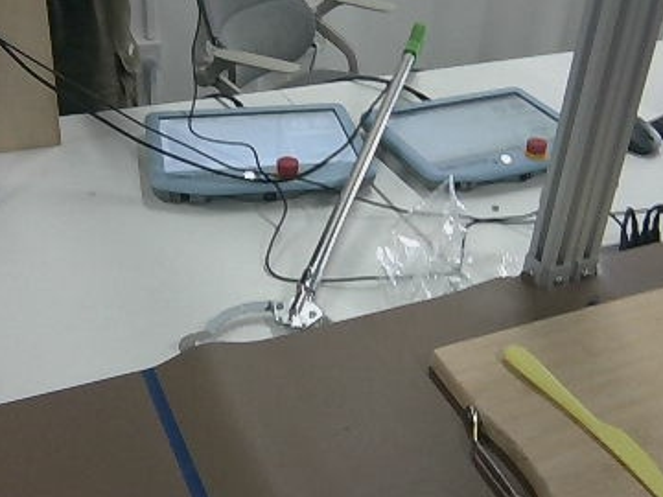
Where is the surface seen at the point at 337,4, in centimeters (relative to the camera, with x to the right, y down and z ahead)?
(1.7, -65.4, 226.7)

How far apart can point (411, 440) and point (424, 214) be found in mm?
476

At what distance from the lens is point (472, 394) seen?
659mm

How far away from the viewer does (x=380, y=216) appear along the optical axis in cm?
108.4

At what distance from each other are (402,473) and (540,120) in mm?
830

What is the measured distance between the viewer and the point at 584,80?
2.261ft

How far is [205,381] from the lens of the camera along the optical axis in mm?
671

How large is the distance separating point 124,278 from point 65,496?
40.7 centimetres

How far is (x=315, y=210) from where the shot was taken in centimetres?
109.5

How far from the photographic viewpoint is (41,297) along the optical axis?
36.15 inches

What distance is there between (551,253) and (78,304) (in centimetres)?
49.1

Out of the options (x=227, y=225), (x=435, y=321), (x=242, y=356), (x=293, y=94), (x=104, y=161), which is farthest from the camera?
(x=293, y=94)

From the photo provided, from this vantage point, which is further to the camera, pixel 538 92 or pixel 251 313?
pixel 538 92

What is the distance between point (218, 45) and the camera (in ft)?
6.427

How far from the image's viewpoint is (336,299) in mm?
944

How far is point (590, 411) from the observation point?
0.652 metres

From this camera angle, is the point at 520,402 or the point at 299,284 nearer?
the point at 520,402

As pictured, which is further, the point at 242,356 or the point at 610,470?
the point at 242,356

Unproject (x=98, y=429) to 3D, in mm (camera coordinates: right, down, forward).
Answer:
(-168, 131, 622)

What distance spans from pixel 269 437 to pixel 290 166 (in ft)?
1.739

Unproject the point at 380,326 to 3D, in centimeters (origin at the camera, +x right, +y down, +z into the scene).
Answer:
(4.2, 6.7, 74.1)

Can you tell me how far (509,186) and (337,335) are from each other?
0.529 meters

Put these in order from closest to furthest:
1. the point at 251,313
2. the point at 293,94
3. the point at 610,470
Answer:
the point at 610,470 < the point at 251,313 < the point at 293,94
